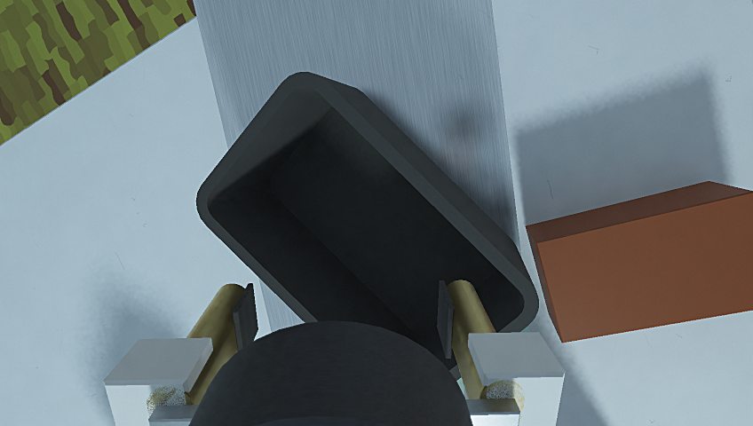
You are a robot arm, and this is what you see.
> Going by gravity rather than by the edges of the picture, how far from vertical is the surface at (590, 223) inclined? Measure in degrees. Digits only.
0
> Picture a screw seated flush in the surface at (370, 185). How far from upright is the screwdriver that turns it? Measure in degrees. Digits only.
0
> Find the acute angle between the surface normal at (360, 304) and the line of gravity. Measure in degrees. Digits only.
90
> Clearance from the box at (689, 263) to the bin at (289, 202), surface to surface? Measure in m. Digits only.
0.009
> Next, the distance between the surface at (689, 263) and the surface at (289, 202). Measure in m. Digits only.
0.264
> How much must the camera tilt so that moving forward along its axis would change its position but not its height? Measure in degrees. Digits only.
73
